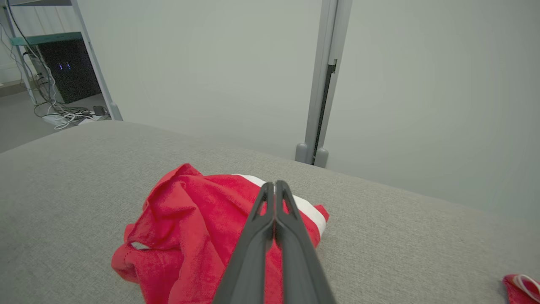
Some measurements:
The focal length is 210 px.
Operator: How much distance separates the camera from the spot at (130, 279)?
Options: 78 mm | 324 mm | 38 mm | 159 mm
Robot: 159 mm
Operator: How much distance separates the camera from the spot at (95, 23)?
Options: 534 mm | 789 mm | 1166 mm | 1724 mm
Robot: 789 mm
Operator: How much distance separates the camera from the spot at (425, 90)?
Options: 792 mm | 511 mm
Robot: 511 mm
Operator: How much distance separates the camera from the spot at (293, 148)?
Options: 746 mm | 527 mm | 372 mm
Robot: 746 mm
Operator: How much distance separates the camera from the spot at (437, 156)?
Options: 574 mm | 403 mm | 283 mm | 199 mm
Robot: 574 mm
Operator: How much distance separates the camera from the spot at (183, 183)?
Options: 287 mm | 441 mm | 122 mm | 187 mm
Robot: 187 mm
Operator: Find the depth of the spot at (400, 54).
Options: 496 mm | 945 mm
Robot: 496 mm
